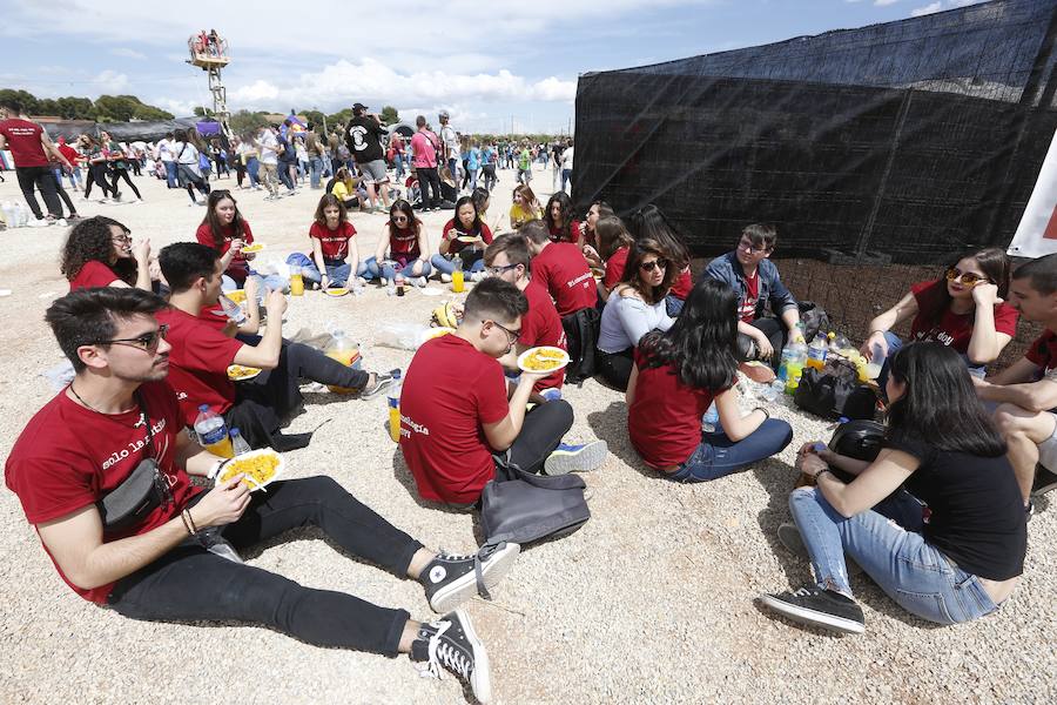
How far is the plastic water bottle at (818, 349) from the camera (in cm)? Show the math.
Edge pixels: (819, 332), (816, 368)
Actual span ≈ 33.6 cm
Span in the image = √((819 - 816)² + (368 - 332)²) = 36 px
Focal length ≈ 480 px
Depth = focal length × actual span / span in the image = 480 × 33.6 / 36 = 448.0 cm
